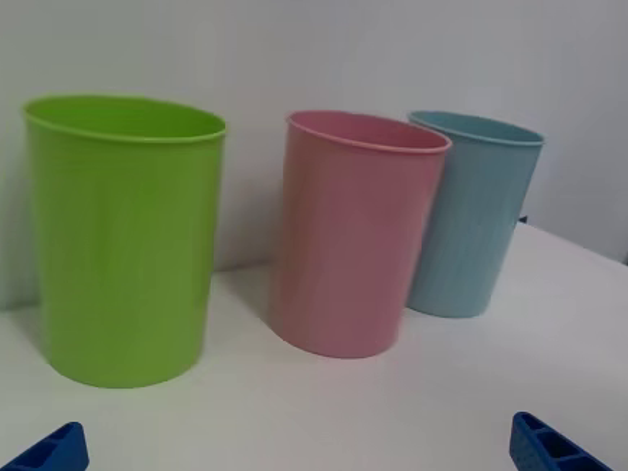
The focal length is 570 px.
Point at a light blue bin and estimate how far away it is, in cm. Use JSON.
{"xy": [468, 221], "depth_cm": 64.4}
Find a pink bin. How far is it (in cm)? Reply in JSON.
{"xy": [348, 236], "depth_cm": 53.1}
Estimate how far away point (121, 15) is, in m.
0.53
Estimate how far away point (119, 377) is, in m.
0.49
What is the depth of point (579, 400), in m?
0.56
